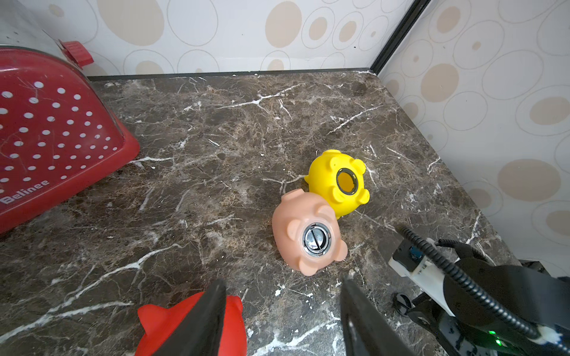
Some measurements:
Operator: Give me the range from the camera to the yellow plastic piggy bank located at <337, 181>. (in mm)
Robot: Roughly 342 mm.
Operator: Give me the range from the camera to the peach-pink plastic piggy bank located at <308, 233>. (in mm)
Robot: Roughly 284 mm.
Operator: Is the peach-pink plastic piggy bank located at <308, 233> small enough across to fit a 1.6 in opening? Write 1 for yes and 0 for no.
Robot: 0
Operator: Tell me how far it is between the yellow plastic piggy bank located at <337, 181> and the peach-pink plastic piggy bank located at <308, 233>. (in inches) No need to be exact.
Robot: I get 4 in.
